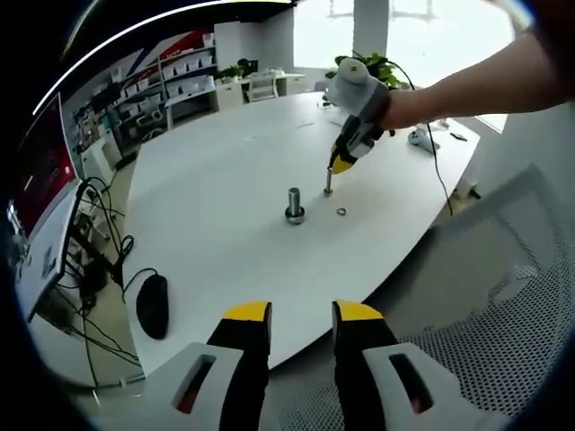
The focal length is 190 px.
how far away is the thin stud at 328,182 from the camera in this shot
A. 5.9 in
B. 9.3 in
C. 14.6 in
C. 14.6 in
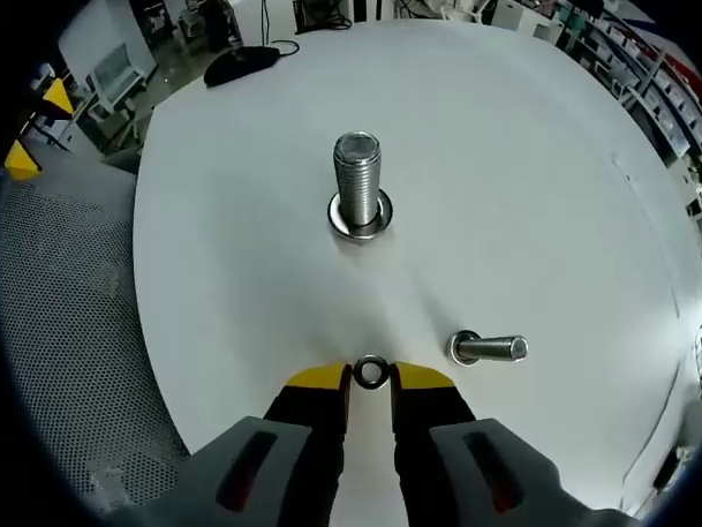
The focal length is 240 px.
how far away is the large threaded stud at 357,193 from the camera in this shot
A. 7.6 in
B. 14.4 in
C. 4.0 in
C. 4.0 in
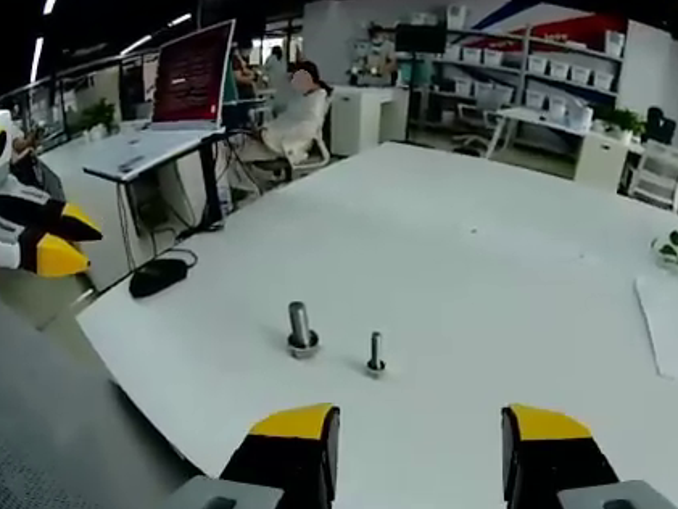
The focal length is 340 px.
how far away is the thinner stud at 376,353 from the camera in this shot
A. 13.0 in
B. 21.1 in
A. 13.0 in
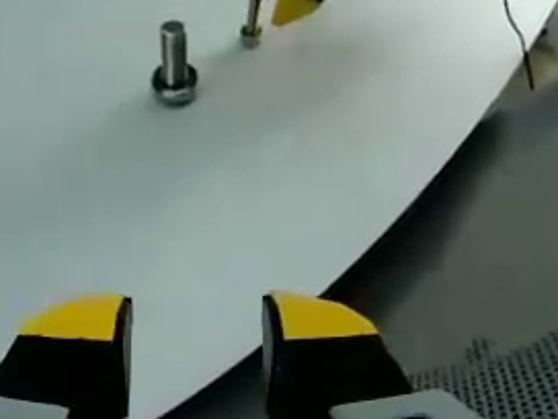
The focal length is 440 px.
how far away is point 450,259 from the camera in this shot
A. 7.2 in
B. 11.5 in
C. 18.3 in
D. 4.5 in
B. 11.5 in
